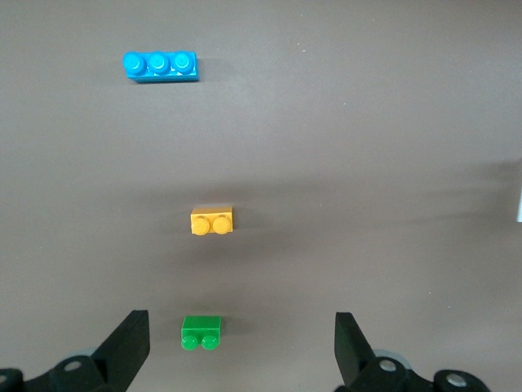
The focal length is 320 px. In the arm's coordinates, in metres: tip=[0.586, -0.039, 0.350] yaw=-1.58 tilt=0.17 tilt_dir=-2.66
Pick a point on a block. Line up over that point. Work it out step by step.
Block: pixel (155, 67)
Where the gripper would land: (238, 186)
Error right in the image ~ -0.105 m
Error up in the image ~ 0.174 m
Image right, in the arm's axes = (cos(yaw), sin(yaw)) = (cos(-1.58), sin(-1.58)) = (-0.009, -1.000)
Image up, in the arm's axes = (-sin(yaw), cos(yaw)) = (1.000, -0.009)
Move = error right * image right + error up * image up = -0.105 * (-0.009, -1.000) + 0.174 * (1.000, -0.009) = (0.175, 0.103) m
Target = tip + move = (0.586, -0.039) + (0.175, 0.103) = (0.761, 0.064) m
Length of the move = sqrt(0.175**2 + 0.103**2) = 0.203 m
Lined up to begin with (within 0.02 m)? 0.203 >= 0.02, so no
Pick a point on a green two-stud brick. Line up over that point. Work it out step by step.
Green two-stud brick: pixel (200, 330)
Where the gripper would land: (238, 186)
Error right in the image ~ -0.074 m
Error up in the image ~ -0.230 m
Image right, in the arm's axes = (cos(yaw), sin(yaw)) = (cos(-1.58), sin(-1.58)) = (-0.009, -1.000)
Image up, in the arm's axes = (-sin(yaw), cos(yaw)) = (1.000, -0.009)
Move = error right * image right + error up * image up = -0.074 * (-0.009, -1.000) + (-0.230) * (1.000, -0.009) = (-0.229, 0.076) m
Target = tip + move = (0.586, -0.039) + (-0.229, 0.076) = (0.357, 0.037) m
Length of the move = sqrt((-0.229)**2 + 0.076**2) = 0.241 m
Lined up to begin with (within 0.02 m)? 0.241 >= 0.02, so no
